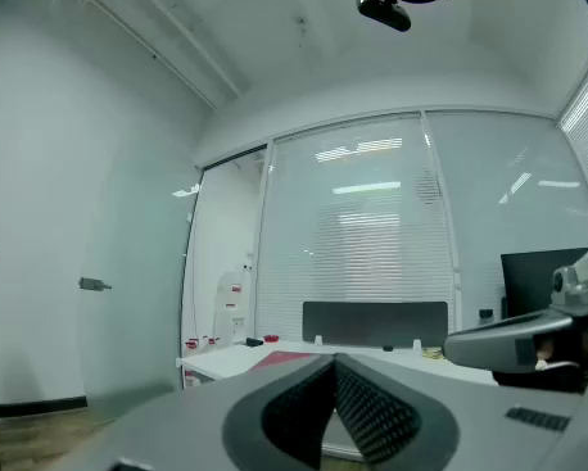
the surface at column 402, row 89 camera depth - 4ft
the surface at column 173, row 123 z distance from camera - 6ft
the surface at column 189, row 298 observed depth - 7ft
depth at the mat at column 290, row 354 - 3ft
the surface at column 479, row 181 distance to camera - 3ft
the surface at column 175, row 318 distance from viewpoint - 6ft
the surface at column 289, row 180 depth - 5ft
